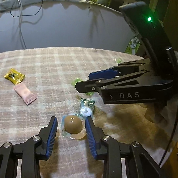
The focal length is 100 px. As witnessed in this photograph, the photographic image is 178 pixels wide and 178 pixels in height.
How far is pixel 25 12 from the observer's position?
383mm

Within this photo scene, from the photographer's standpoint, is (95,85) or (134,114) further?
(134,114)

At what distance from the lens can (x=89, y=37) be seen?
2.354 feet

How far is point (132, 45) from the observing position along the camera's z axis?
842 mm

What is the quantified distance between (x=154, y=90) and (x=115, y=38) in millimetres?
881

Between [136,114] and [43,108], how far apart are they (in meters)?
0.186

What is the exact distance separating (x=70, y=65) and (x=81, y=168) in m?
0.218

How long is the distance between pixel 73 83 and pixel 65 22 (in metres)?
0.573

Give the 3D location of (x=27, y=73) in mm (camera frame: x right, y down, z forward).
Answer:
(-130, -34, 182)

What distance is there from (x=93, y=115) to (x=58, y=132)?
6.7cm

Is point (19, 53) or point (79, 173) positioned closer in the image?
point (79, 173)

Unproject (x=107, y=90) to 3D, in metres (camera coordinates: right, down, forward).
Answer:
(0.019, 0.001, 0.101)

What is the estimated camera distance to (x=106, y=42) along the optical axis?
804mm

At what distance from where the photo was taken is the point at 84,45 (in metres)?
0.751

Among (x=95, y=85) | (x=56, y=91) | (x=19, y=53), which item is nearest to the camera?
(x=95, y=85)

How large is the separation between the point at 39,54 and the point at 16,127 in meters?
0.203

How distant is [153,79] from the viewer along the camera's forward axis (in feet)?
0.269

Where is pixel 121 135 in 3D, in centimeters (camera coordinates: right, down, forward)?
(6.0, 7.9, 15.4)

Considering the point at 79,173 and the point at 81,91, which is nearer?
the point at 79,173

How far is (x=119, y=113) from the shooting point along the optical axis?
0.608 feet

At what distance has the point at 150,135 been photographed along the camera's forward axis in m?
0.169

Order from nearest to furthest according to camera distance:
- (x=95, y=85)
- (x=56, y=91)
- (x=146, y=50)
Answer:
1. (x=146, y=50)
2. (x=95, y=85)
3. (x=56, y=91)

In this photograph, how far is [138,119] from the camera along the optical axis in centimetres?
19.0
